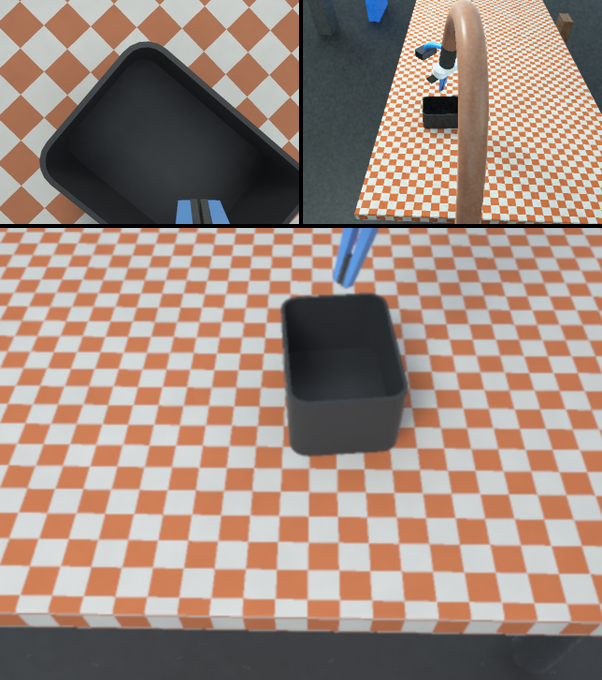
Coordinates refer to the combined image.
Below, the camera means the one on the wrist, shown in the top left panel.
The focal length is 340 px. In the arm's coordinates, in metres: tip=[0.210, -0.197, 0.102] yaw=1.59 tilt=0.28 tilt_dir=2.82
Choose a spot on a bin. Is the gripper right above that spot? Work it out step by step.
Bin: pixel (170, 160)
Where the gripper would land: (167, 149)
Error right in the picture ≈ 0.002 m
Error up in the picture ≈ -0.008 m
Picture right, in the arm's axes = (cos(yaw), sin(yaw)) = (cos(1.59), sin(1.59)) = (-0.019, 1.000)
Picture up, in the arm's axes = (-sin(yaw), cos(yaw)) = (-1.000, -0.019)
Move = error right * picture right + error up * picture up = 0.002 * (-0.019, 1.000) + (-0.008) * (-1.000, -0.019) = (0.008, 0.002) m
New position = tip + move = (0.210, -0.197) + (0.008, 0.002) = (0.218, -0.195) m
Length of the move = sqrt(0.008^2 + 0.002^2) = 0.008 m
Lined up (within 0.02 m)? 0.008 < 0.02, so yes
